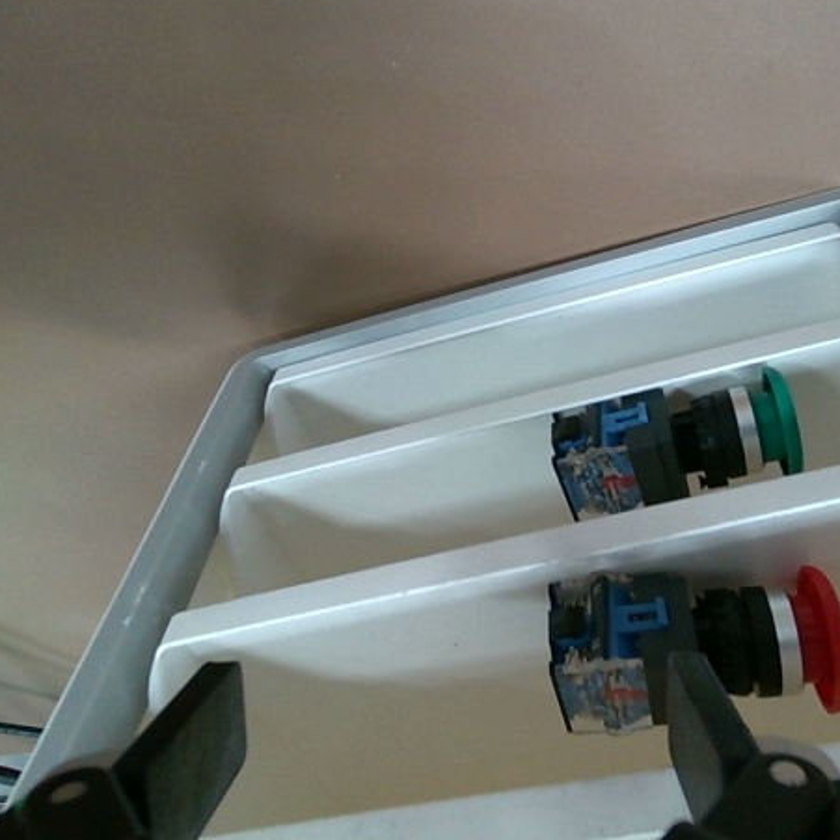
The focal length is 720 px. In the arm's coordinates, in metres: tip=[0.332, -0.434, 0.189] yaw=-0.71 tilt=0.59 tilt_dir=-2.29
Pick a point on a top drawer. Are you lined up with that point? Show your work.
Top drawer: at (462, 589)
Where the gripper would land: (480, 268)
Gap right in the image ≈ -0.001 m
Gap up in the image ≈ -0.013 m
Image right, in the arm's axes = (cos(yaw), sin(yaw)) = (cos(-0.71), sin(-0.71)) = (0.758, -0.652)
Image up, in the arm's axes = (-sin(yaw), cos(yaw)) = (0.652, 0.758)
Move = gap right × image right + gap up × image up = -0.001 × (0.758, -0.652) + (-0.013) × (0.652, 0.758) = (-0.009, -0.009) m
Target = tip + move = (0.332, -0.434) + (-0.009, -0.009) = (0.323, -0.443) m
Distance to move = √((-0.009)² + (-0.009)²) = 0.013 m
Lined up (within 0.02 m)? 0.013 < 0.02, so yes
